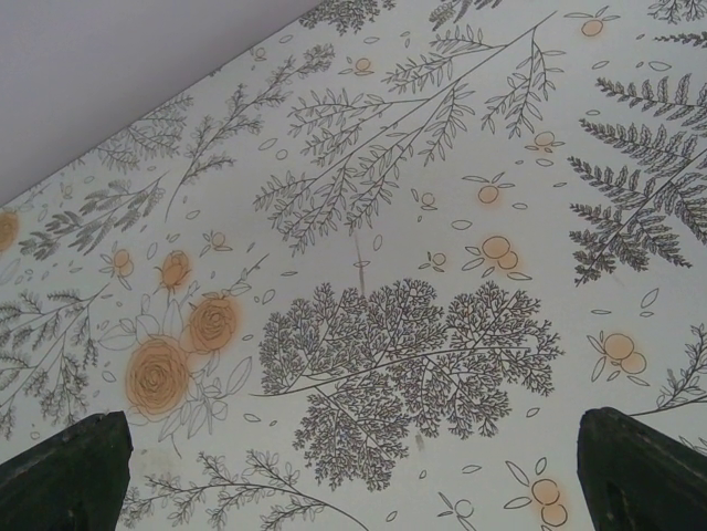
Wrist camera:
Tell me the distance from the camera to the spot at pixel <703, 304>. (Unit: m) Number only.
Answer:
0.178
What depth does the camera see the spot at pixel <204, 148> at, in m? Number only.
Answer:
0.266
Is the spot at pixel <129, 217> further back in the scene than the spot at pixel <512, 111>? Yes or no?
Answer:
yes
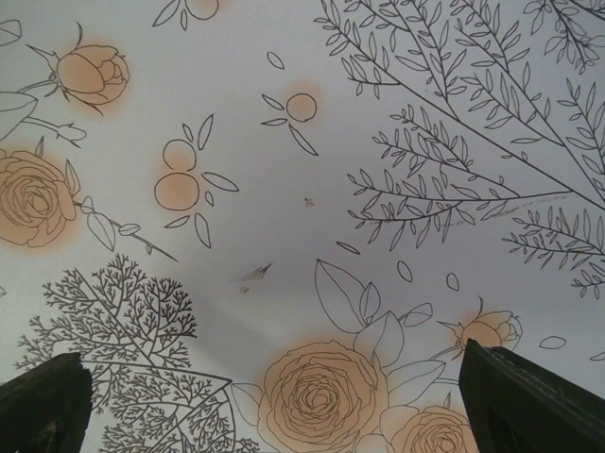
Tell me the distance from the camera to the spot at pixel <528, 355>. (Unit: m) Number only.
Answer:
0.132
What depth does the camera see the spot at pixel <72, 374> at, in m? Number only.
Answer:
0.085
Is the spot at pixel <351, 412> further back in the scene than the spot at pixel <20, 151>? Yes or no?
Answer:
yes
